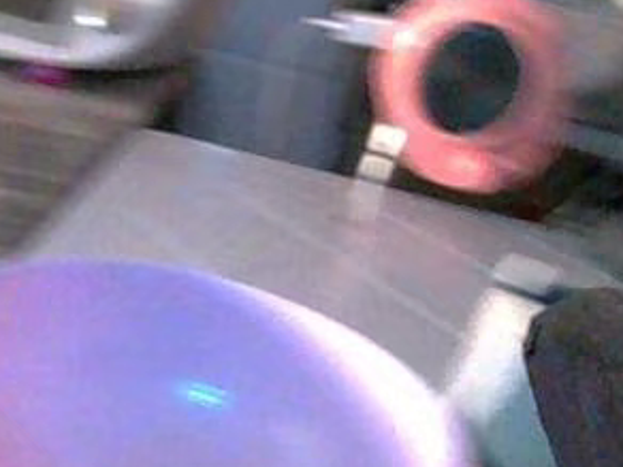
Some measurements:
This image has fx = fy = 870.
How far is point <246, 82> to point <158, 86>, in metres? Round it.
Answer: Around 0.15 metres.
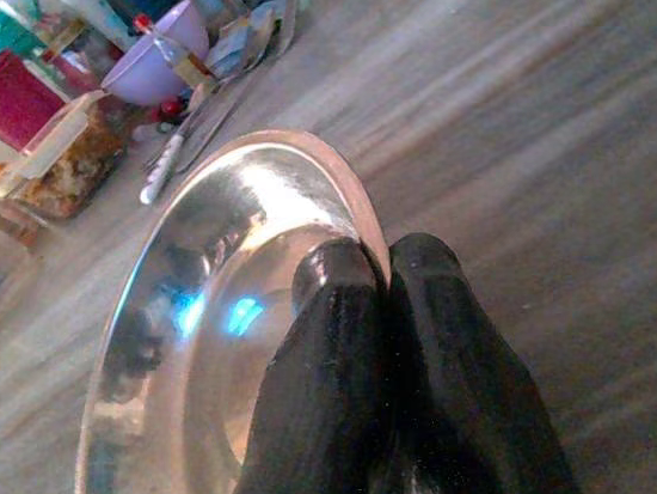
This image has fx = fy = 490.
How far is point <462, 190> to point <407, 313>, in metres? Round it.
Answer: Around 0.09 metres.
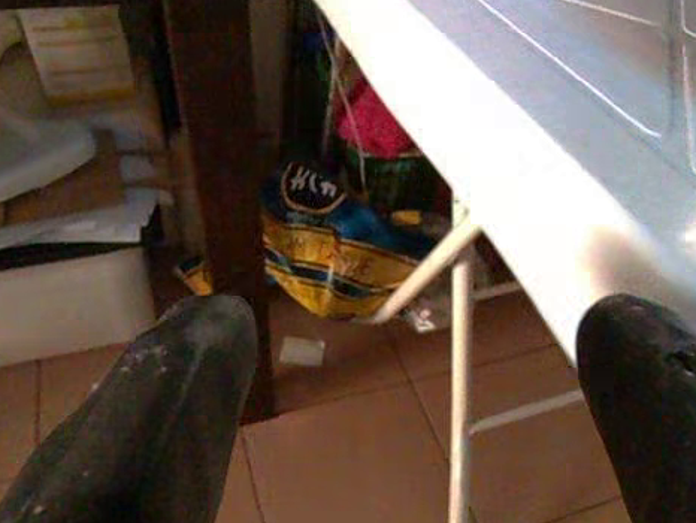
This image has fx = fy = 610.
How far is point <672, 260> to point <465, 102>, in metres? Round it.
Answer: Around 0.09 metres.
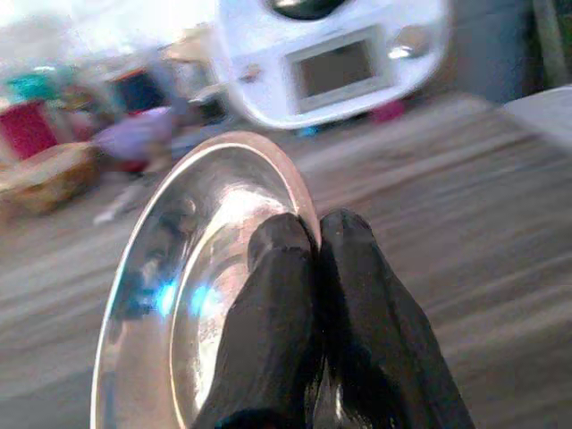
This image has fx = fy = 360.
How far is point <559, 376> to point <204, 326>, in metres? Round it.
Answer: Around 0.15 metres.
